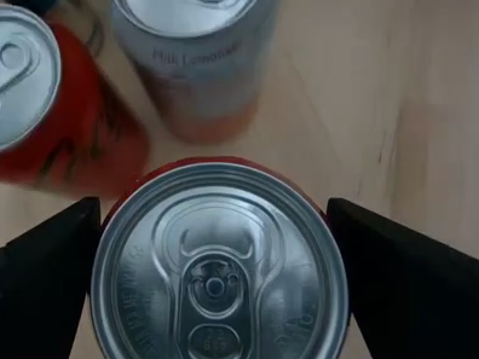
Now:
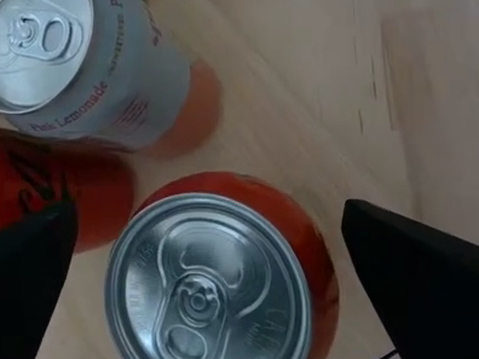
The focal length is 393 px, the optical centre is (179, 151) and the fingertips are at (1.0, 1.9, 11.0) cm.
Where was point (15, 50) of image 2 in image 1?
out of view
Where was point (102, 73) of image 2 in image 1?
[247, 32]
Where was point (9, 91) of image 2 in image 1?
[140, 9]
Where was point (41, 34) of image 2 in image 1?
out of view
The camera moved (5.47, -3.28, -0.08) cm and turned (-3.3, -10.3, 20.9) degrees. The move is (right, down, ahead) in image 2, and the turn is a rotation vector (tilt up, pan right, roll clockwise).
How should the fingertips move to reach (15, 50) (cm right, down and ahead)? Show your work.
Same point in image 1: out of view, so can't triangulate
Estimated depth ≈ 13.7 cm
Right of the camera = (x − centre x) × depth / focal length = (15 − 179) × 13.7 / 393 = -5.7 cm
Down from the camera = (y − centre y) × depth / focal length = (50 − 151) × 13.7 / 393 = -3.5 cm
Offset = (right, down, depth) − fingertips = (-5.7, -3.5, 13.7) − (1.0, 1.9, 11.0) = (-6.7, -5.4, 2.7) cm
Is that point where the fingertips would close? no
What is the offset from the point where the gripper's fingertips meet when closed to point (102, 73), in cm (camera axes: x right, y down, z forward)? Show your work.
Same point in image 1: (247, 32)
Lens distortion: small
Without the rotation = (247, 32) rotated by (3.3, 10.3, -20.9) degrees = (268, -29)
Disparity in x = 268 − 102 = 166 px
Pixels from centre = 268 − 179 = 89 px
Depth = (focal length × move right − pixels from centre × move ahead) / disparity = (393 × 5.47 − 89 × (-0.08)) / 166 = (2149.71 − (-7.12)) / 166 = 2156.83 / 166 = 13.0 cm
Right of the camera = (x − centre x) × depth / focal length = (102 − 179) × 13.0 / 393 = -2.5 cm
Down from the camera = (y − centre y) × depth / focal length = (73 − 151) × 13.0 / 393 = -2.6 cm
Offset = (right, down, depth) − fingertips = (-2.5, -2.6, 13.0) − (1.0, 1.9, 11.0) = (-3.5, -4.5, 2.0) cm
Is that point where the fingertips would close? no
